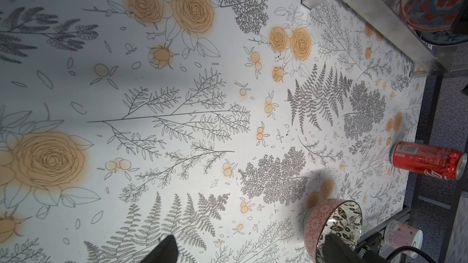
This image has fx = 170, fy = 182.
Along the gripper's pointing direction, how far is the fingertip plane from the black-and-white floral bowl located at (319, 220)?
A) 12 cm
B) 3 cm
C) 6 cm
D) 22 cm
A
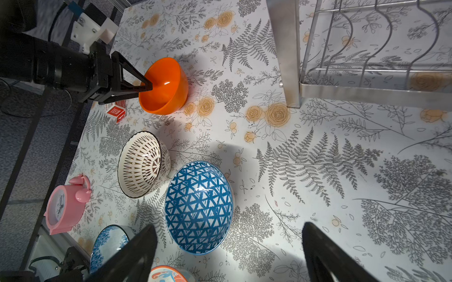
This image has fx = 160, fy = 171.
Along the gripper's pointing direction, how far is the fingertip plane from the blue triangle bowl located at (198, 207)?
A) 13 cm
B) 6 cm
A
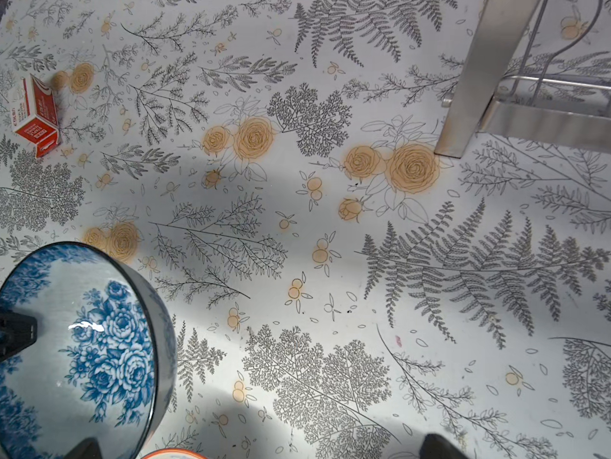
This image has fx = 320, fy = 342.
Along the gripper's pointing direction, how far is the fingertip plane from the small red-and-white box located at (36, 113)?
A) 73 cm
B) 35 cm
B
